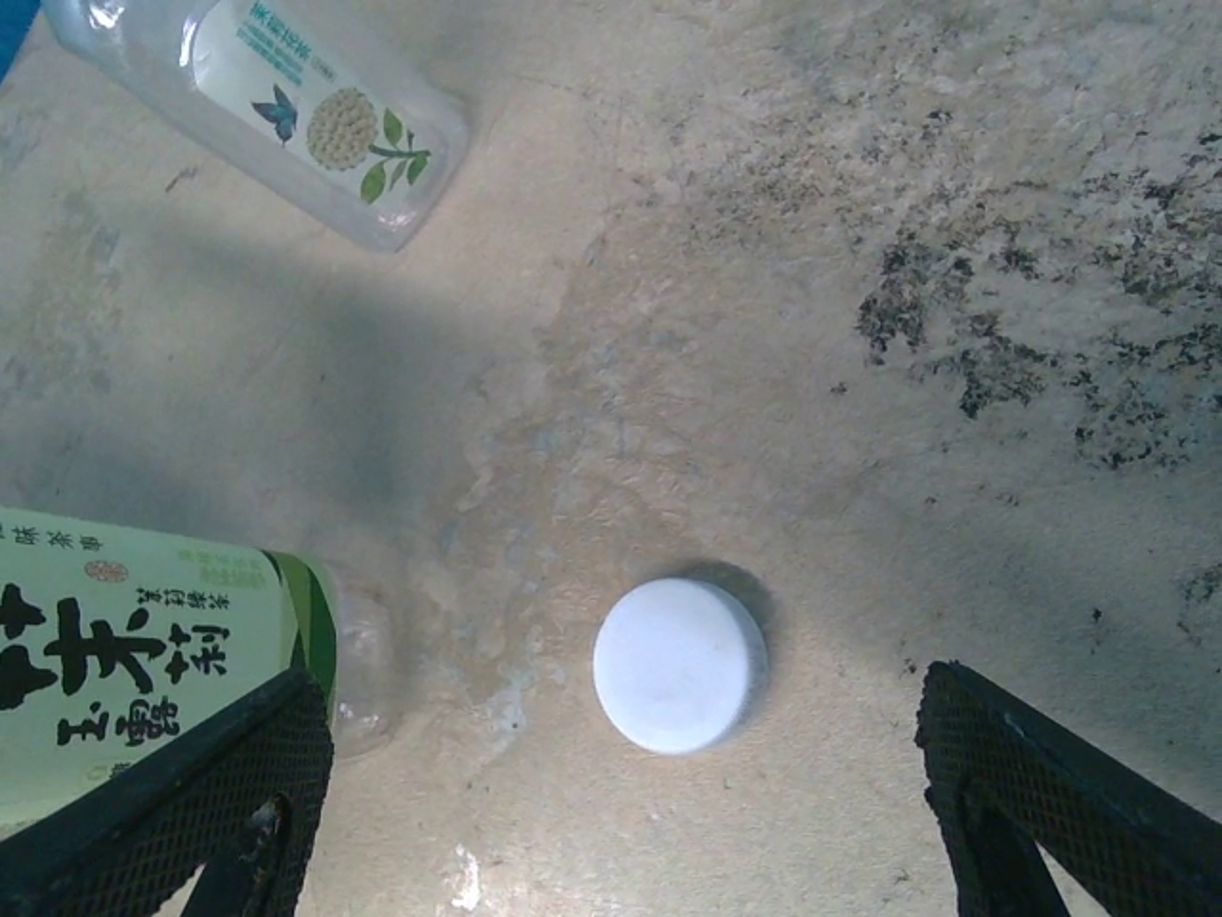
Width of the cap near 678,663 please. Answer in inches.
1.5 inches

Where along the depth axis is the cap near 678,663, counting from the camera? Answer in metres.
0.169 metres

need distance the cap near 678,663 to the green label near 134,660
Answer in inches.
4.4 inches

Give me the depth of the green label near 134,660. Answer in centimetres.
14.6 centimetres

